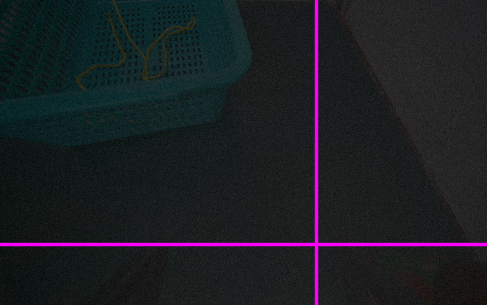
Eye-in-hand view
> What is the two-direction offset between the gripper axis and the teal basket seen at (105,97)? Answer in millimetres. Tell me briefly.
Shift 100 mm to the left and 63 mm up.
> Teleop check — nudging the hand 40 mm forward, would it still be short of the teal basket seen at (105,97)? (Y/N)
Y
